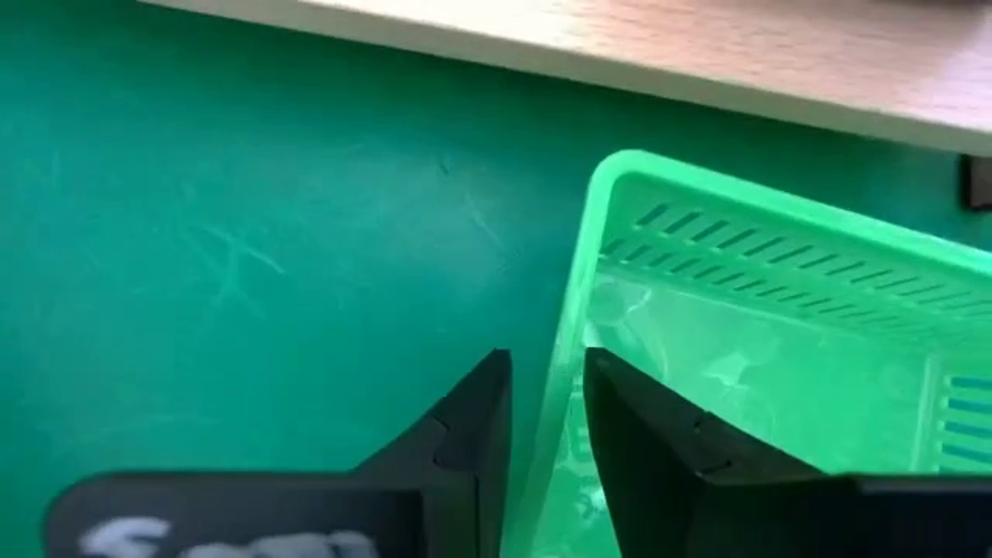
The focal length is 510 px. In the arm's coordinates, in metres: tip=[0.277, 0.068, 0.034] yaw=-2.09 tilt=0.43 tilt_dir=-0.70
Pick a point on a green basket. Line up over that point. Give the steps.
Green basket: at (744, 357)
Spot straight below the gripper: (545, 370)
Error right in the picture ~ 0.067 m
Error up in the picture ~ -0.001 m
Picture right, in the arm's axes = (cos(yaw), sin(yaw)) = (cos(-2.09), sin(-2.09)) = (-0.496, -0.868)
Picture up, in the arm's axes = (-sin(yaw), cos(yaw)) = (0.868, -0.496)
Move = error right * picture right + error up * picture up = 0.067 * (-0.496, -0.868) + (-0.001) * (0.868, -0.496) = (-0.034, -0.058) m
New position = tip + move = (0.277, 0.068) + (-0.034, -0.058) = (0.243, 0.010) m
Length of the move = sqrt((-0.034)**2 + (-0.058)**2) = 0.067 m
Lined up before moving (within 0.02 m)? 0.067 >= 0.02, so no
